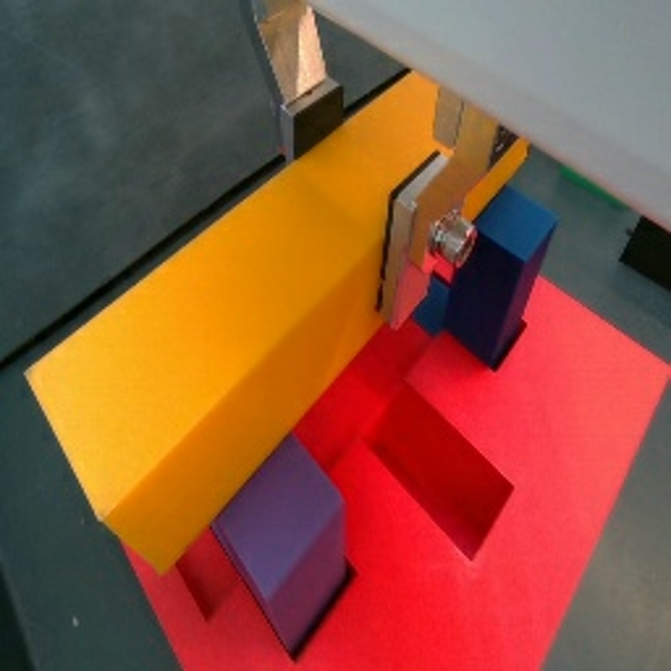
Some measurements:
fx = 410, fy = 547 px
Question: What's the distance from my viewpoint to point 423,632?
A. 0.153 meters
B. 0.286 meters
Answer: A

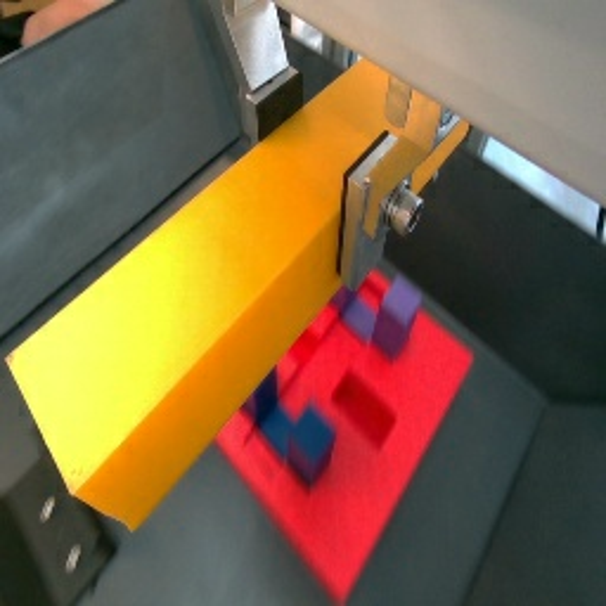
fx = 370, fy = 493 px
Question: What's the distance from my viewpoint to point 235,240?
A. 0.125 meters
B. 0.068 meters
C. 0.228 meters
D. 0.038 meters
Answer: A

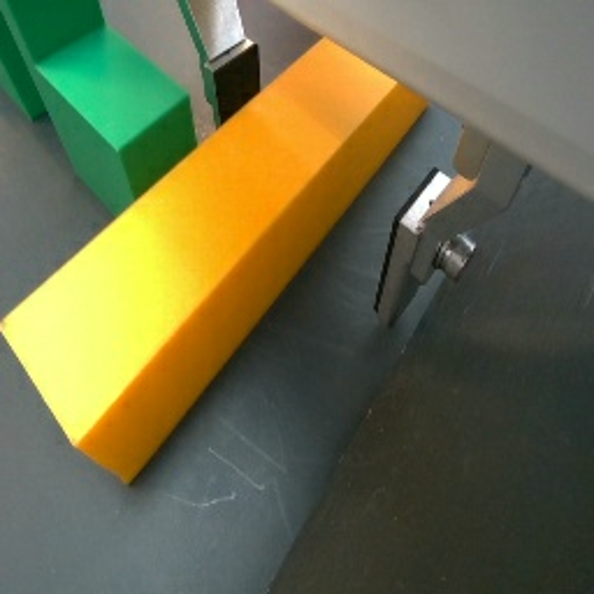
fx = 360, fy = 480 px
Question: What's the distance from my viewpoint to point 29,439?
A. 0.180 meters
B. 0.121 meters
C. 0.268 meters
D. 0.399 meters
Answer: B

